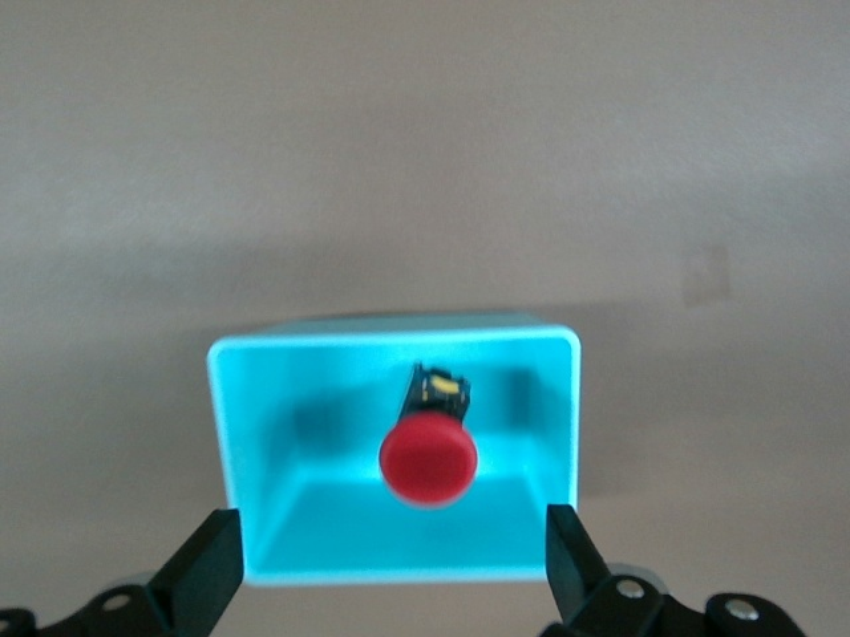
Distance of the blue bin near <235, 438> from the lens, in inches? 8.6 inches
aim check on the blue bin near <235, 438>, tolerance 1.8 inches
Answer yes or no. no
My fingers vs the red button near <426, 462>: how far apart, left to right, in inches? 0.4 inches to the right
